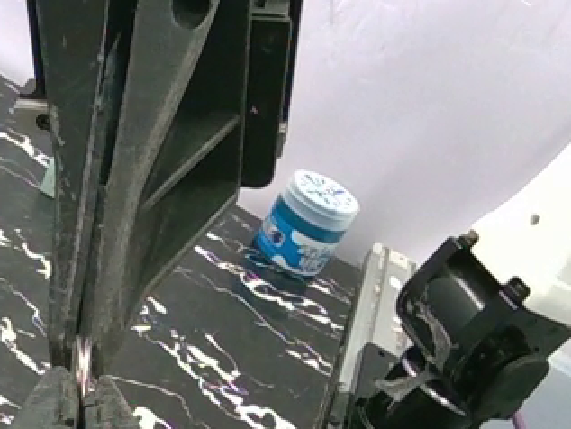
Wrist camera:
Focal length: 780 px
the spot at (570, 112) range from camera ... 74.9cm.
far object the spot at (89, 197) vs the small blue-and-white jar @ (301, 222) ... The small blue-and-white jar @ (301, 222).
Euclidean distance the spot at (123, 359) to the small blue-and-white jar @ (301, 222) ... 23.8cm.
